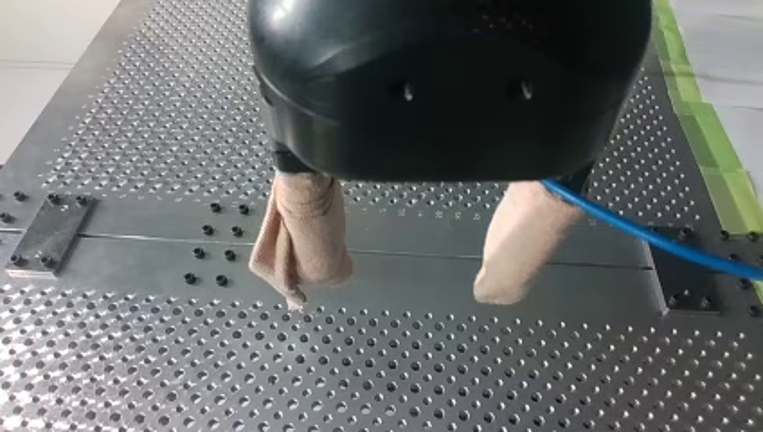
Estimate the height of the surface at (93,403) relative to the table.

The surface at (93,403) is 0.0cm above the table.

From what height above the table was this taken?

The lens's height over the table is 43.8cm.

